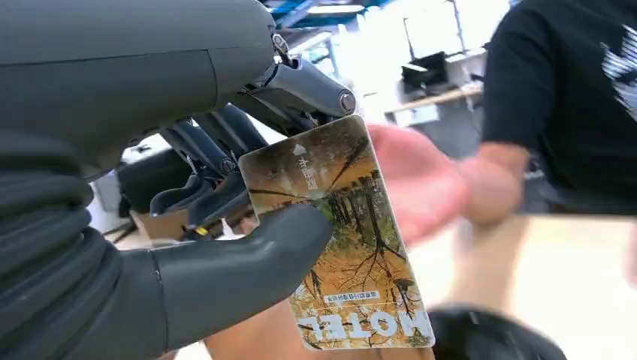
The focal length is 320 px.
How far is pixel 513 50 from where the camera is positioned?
480 millimetres

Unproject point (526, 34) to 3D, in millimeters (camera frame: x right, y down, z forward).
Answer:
(293, -223, 470)

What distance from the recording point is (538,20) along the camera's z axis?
47.2 centimetres

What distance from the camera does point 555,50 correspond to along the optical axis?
0.469 meters

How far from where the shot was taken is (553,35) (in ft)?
1.528

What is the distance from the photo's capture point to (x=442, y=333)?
0.265 m

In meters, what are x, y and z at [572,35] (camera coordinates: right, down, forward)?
(0.349, -0.214, 0.456)

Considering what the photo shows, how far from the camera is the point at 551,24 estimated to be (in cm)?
46.5

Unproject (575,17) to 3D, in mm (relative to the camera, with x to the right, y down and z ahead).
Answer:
(354, -240, 456)

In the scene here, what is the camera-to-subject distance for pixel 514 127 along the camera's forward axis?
46.0 centimetres

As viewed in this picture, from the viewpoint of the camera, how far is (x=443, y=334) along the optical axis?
0.263 metres

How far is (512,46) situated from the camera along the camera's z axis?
0.480 metres
